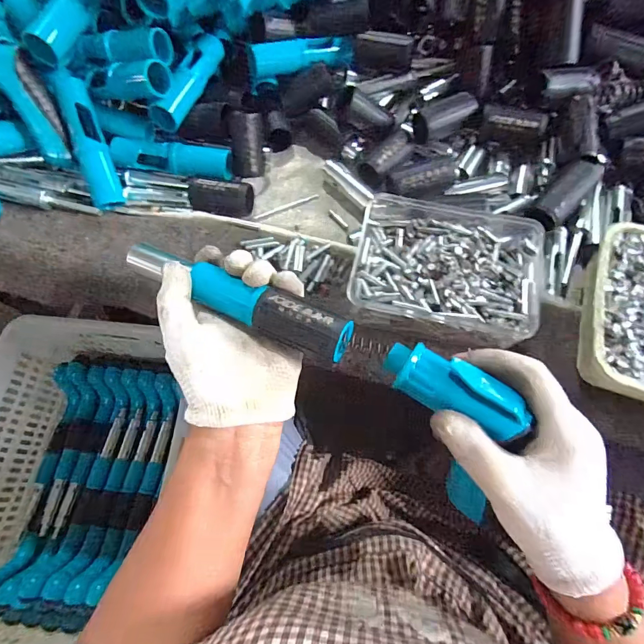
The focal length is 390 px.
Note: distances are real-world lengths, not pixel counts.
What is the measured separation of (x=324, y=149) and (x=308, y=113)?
0.134 ft

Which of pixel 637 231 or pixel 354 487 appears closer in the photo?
pixel 637 231

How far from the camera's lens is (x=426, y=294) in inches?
12.37

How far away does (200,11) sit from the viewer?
382 millimetres

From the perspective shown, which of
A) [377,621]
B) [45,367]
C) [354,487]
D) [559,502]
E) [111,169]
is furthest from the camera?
[45,367]

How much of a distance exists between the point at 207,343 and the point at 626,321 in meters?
0.305

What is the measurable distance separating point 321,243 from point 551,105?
0.883 feet

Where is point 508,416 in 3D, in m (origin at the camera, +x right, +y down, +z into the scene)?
(0.105, 0.053, 0.219)

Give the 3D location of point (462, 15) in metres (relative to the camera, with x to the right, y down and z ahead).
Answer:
(0.142, -0.309, 0.391)

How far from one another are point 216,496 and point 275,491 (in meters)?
0.223

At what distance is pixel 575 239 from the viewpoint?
1.203ft

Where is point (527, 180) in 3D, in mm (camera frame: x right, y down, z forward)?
(211, -145, 399)

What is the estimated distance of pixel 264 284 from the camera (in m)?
0.262

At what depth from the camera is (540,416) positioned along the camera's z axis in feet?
0.703

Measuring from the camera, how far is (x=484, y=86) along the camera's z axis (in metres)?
0.406

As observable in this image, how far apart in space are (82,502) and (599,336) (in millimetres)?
872

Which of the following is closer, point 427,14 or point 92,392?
point 427,14

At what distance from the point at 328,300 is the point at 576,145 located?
0.924 feet

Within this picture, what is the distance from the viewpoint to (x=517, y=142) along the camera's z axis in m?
0.412

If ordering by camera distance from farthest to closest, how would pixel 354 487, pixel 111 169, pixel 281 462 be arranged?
pixel 354 487 > pixel 281 462 > pixel 111 169

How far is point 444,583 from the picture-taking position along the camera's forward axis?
377mm

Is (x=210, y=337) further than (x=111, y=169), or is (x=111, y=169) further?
(x=111, y=169)

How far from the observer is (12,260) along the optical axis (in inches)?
14.46
